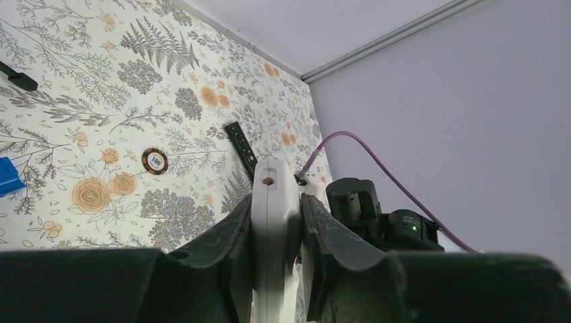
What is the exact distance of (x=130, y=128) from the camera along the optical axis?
1.301 ft

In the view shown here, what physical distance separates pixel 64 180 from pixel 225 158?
26.7cm

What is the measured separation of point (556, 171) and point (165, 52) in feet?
2.93

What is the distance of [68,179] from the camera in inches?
12.48

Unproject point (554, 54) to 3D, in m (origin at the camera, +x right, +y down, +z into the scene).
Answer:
(0.645, -0.265, 0.692)

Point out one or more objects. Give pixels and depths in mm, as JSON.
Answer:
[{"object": "remote", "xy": [274, 202], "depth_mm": 112}, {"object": "slim black bar", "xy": [241, 147], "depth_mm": 577}]

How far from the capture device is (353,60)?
95.0 centimetres

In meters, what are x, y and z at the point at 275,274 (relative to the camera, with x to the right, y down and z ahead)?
(-0.004, 0.042, 0.111)

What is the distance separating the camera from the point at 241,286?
8.2 centimetres

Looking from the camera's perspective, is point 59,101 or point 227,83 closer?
point 59,101

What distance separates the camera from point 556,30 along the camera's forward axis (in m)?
0.69

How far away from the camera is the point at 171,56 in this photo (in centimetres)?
50.2

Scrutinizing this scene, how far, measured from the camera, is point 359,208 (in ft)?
1.38

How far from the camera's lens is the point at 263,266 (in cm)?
11.0

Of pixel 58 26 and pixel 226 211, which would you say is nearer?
pixel 58 26

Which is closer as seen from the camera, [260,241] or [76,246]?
[260,241]

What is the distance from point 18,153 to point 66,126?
56 mm

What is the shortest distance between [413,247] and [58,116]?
47.3cm
